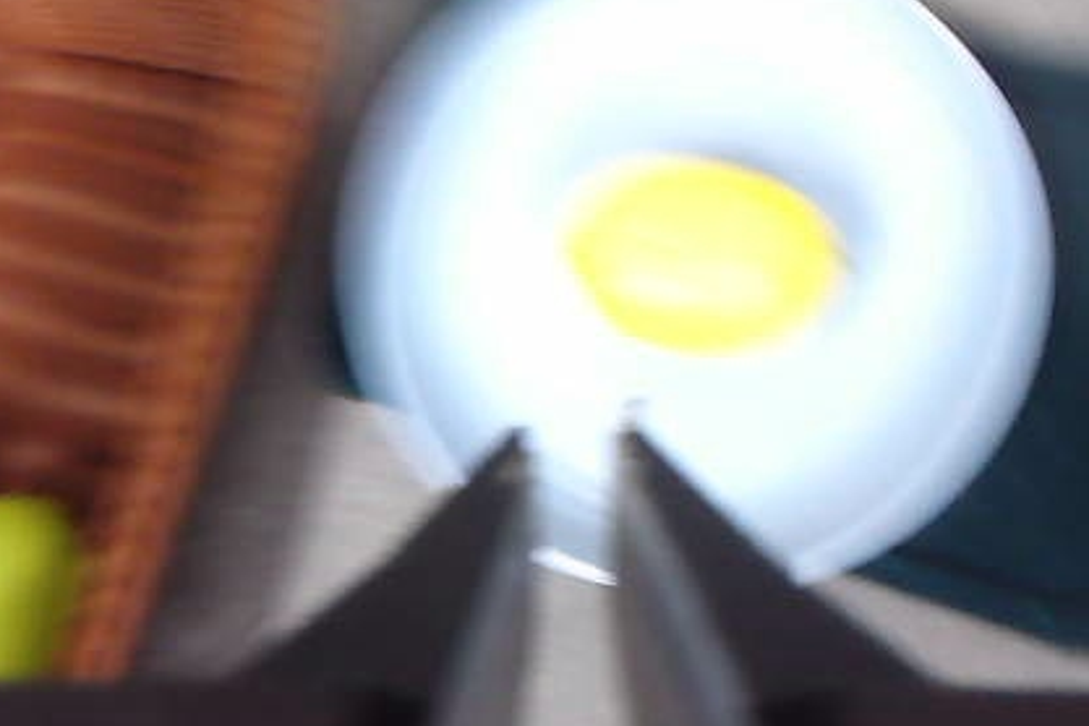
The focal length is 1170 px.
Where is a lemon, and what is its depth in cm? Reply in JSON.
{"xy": [703, 252], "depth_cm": 31.4}
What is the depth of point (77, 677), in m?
0.321
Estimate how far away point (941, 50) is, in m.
0.340
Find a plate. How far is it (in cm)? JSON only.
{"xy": [479, 126], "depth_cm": 38.4}
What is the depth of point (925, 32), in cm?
34.3
